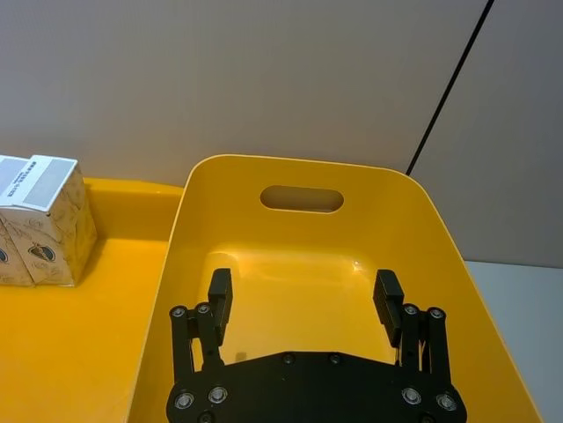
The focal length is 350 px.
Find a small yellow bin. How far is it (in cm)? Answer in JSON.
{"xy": [303, 266], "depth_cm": 37.2}
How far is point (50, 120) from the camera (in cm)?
28.2
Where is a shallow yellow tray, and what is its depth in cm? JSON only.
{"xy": [71, 343], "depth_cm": 28.1}
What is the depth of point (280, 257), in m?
0.373
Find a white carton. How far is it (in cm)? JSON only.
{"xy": [46, 213], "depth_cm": 24.7}
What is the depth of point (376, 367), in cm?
11.8
